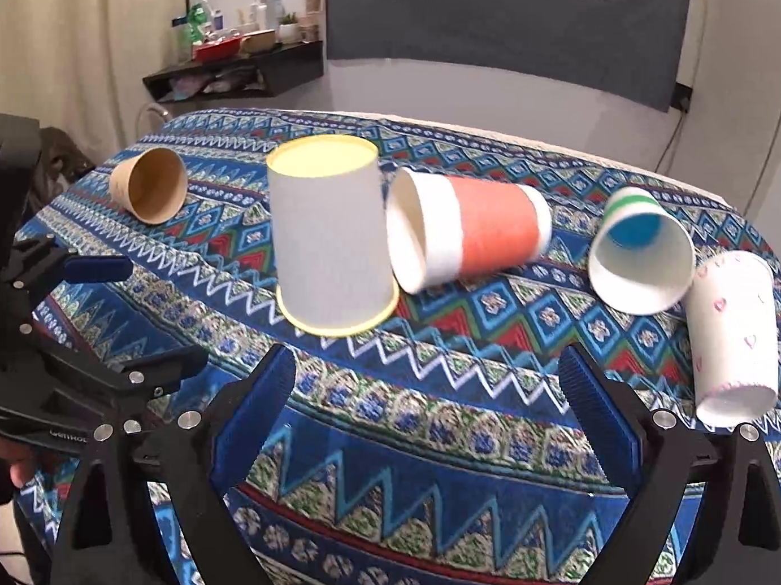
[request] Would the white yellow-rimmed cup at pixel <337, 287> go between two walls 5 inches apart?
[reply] Yes
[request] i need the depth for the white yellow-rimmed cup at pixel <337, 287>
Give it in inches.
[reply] 6.8
